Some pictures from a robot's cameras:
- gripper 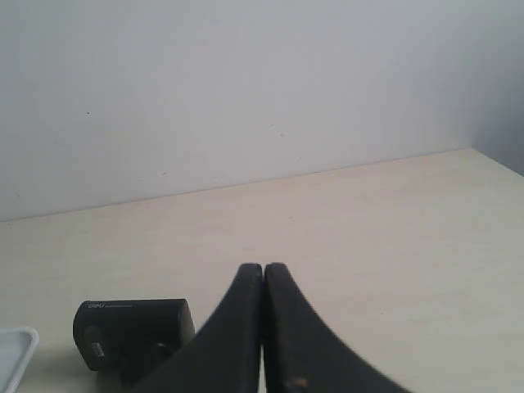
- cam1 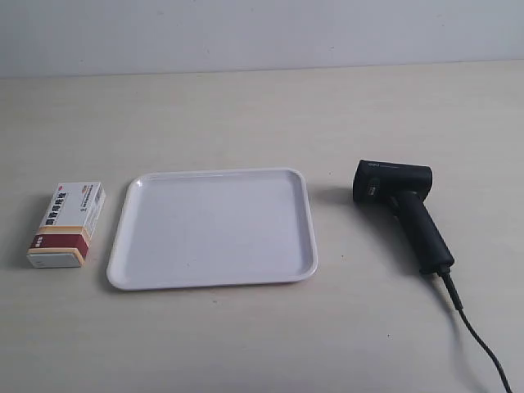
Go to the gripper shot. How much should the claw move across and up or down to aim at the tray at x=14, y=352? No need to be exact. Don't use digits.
left two hundred forty-seven millimetres; down two hundred thirty-one millimetres

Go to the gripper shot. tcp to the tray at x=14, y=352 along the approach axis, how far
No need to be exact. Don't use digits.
two hundred twenty-five millimetres

